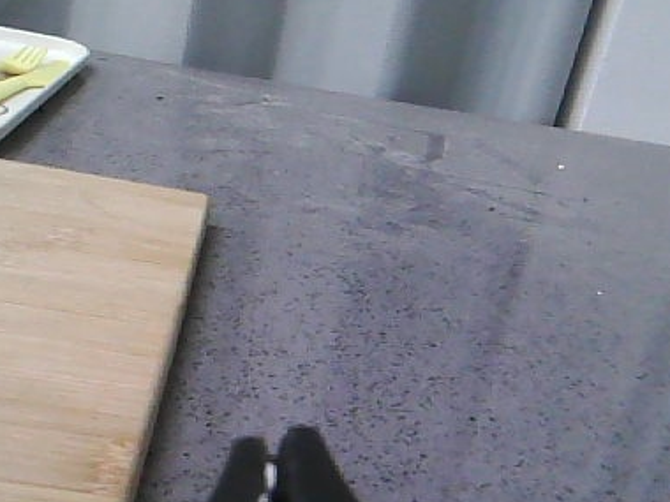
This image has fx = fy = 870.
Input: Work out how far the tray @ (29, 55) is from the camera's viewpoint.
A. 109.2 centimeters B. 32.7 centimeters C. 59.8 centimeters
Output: C. 59.8 centimeters
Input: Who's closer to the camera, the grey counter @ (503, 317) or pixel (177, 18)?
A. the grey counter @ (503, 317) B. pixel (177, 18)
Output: A. the grey counter @ (503, 317)
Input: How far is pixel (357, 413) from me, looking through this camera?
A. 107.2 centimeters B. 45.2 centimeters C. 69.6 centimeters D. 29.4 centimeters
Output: D. 29.4 centimeters
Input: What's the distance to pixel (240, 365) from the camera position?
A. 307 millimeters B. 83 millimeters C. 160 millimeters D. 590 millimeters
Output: A. 307 millimeters
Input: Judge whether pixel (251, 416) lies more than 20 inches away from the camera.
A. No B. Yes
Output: A. No
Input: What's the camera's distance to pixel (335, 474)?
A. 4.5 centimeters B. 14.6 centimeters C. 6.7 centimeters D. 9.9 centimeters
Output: D. 9.9 centimeters
